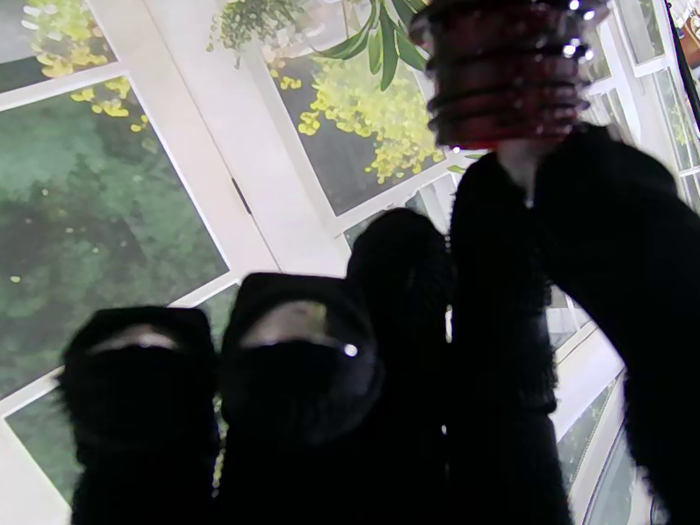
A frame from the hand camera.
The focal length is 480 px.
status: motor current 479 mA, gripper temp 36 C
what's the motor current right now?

479 mA

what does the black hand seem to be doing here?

holding a shiny dark red ridged object

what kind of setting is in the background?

white-framed windows with greenery

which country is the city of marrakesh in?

morocco

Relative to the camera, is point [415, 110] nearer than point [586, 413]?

yes

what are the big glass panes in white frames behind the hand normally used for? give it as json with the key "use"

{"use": "letting in light and seeing outside"}

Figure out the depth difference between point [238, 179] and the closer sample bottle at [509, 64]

382 mm

